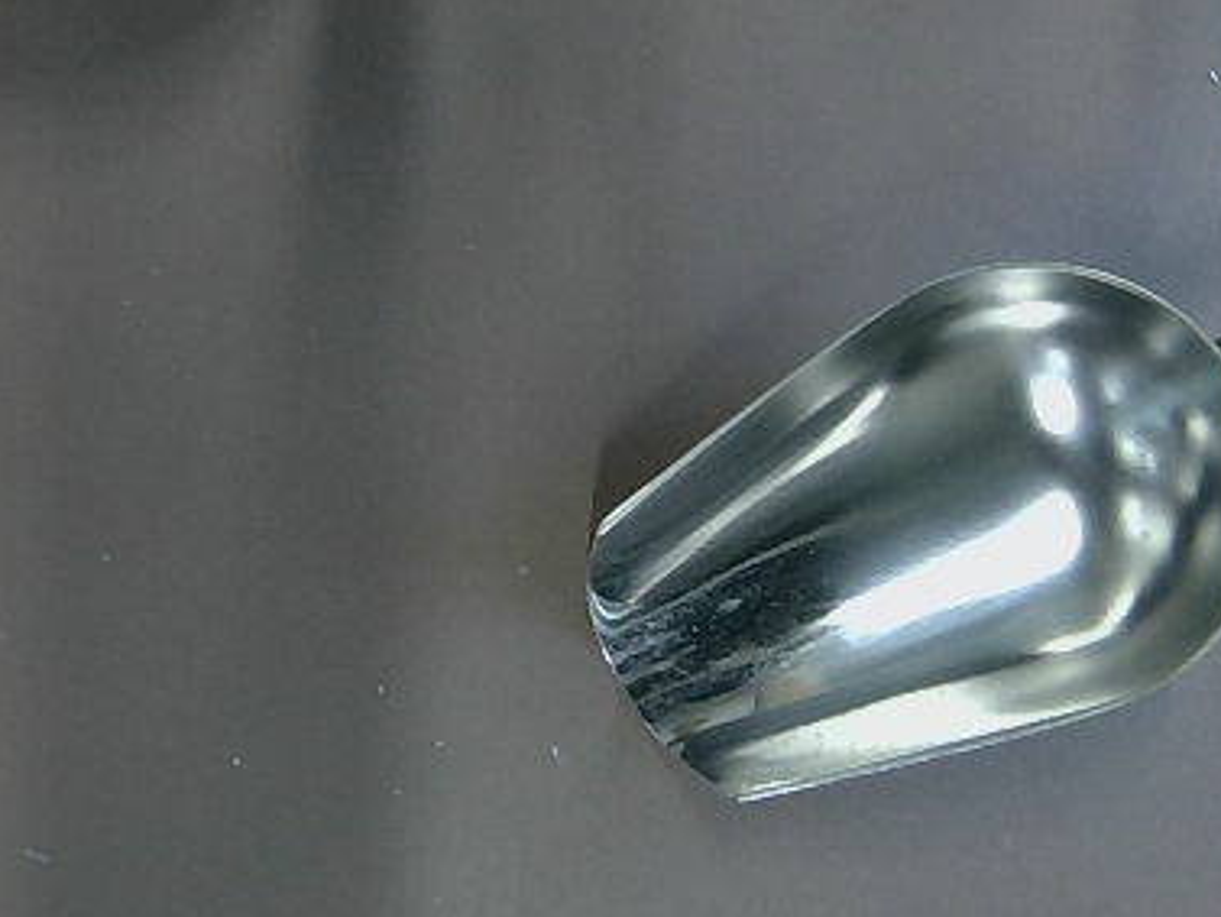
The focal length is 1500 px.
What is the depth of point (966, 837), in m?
0.349
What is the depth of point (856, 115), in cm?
35.9
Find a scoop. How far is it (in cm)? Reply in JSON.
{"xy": [937, 533], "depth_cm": 33.1}
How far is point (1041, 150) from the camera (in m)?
0.358
